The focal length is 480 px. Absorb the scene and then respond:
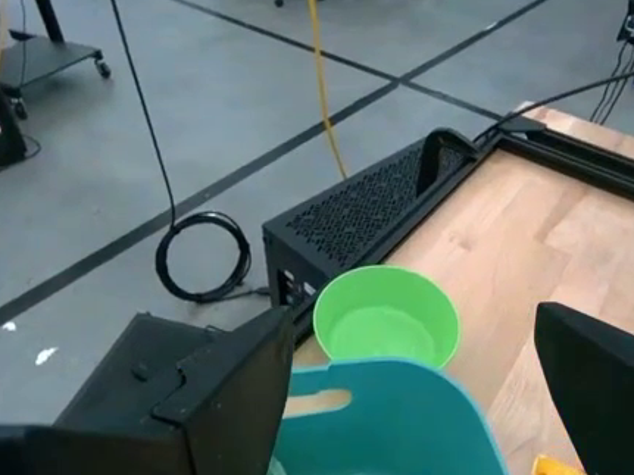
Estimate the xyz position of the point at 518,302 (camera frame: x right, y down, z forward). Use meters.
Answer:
(0.199, 0.064, 0.453)

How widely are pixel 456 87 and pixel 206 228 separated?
1750 millimetres

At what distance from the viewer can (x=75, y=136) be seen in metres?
2.282

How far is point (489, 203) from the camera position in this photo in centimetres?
56.6

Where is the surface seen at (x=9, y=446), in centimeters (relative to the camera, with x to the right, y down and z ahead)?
(-2.3, 1.6, 3.8)

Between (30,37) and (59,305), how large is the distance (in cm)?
193.9

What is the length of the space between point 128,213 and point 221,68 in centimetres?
133.8

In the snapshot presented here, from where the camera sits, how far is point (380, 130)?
7.743ft

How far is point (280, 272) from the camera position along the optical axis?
3.278ft

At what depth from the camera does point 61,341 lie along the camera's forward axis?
1.457 m

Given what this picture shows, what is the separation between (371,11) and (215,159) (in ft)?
7.449

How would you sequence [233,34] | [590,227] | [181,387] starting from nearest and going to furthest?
[181,387]
[590,227]
[233,34]

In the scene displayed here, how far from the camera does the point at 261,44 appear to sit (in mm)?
3133

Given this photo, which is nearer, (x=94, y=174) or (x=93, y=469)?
(x=93, y=469)

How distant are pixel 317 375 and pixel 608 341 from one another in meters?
0.211

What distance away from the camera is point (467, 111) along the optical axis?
8.288 ft

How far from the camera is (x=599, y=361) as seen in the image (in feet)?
0.250

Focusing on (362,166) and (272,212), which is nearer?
(272,212)

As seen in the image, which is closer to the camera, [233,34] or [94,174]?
[94,174]

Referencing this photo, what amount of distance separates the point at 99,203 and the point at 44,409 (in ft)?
2.816

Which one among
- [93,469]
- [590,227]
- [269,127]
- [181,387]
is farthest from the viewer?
[269,127]

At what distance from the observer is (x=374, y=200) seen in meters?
1.011

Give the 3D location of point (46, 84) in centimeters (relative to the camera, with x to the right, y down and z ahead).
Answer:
(-141.7, -80.8, 265.2)
